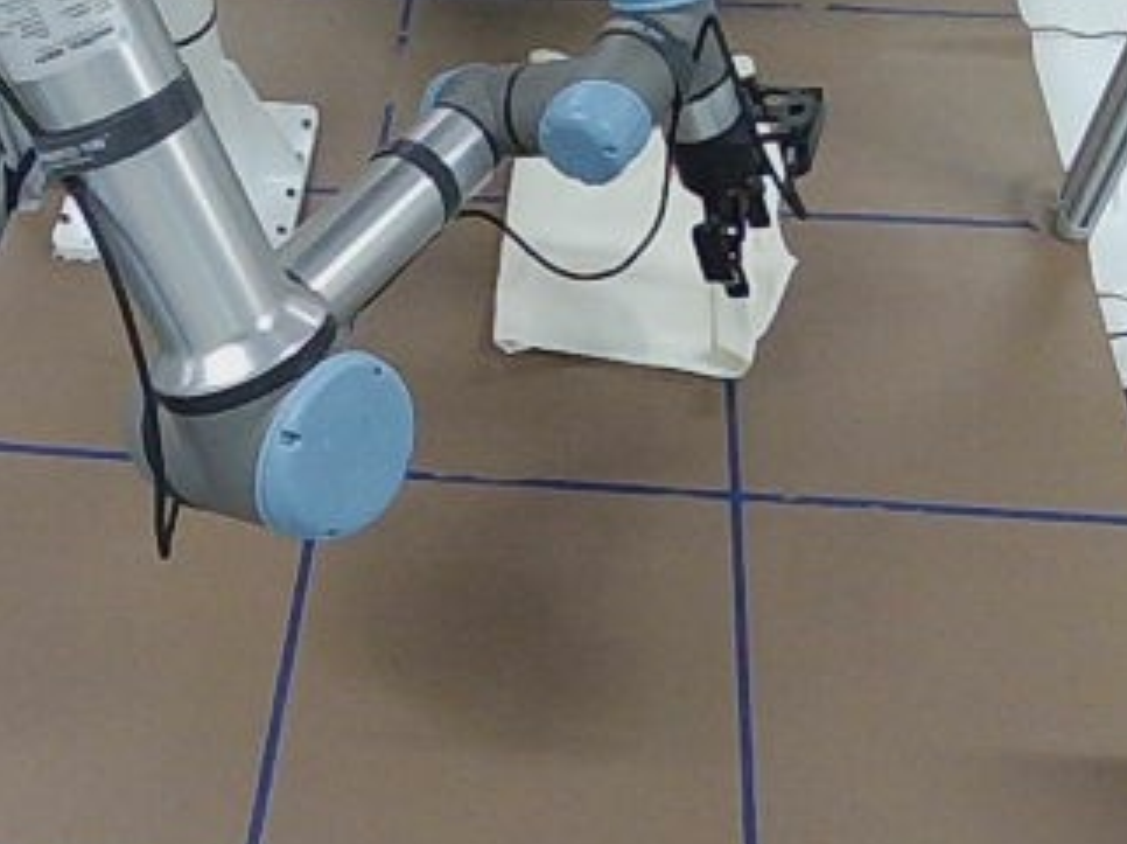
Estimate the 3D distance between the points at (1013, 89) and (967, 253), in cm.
31.9
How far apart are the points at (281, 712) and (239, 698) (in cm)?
4.0
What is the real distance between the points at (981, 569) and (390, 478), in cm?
65.1
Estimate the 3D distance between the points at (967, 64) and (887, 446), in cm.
64.6
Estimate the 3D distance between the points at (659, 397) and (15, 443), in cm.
64.0
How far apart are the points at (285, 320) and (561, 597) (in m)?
0.502
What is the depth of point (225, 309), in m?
0.727
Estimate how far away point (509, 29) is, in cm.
166.3
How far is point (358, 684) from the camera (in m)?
1.119
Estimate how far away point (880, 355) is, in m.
1.342
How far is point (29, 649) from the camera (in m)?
1.141
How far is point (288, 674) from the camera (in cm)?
112.7
